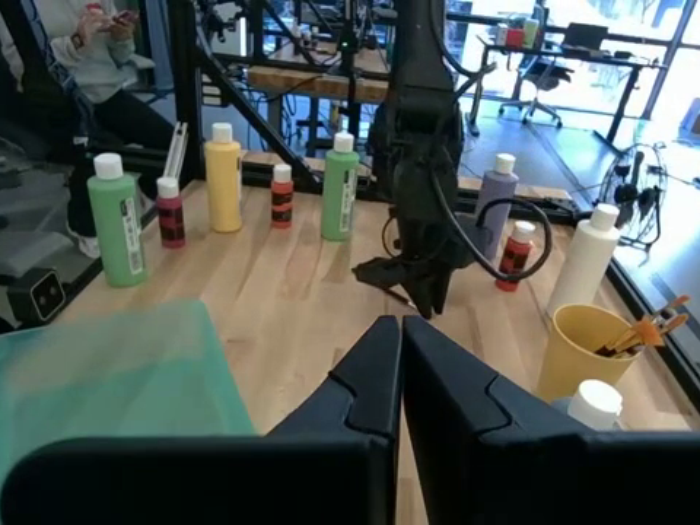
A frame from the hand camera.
Left/right direction to push the white bottle at (595, 239) to the yellow bottle at (223, 150): left.
If the robot picked up the yellow cup, it would carry it to the green bottle at (113, 188) by moving it to the left in the frame.
Toward the yellow cup, the white bottle at (595, 239) must move in the image in this vertical direction: down.
The vertical direction in the picture that takes the green bottle at (113, 188) to the yellow cup is down.
The answer for where the yellow bottle at (223, 150) is vertically in the image relative to the white bottle at (595, 239) is up.
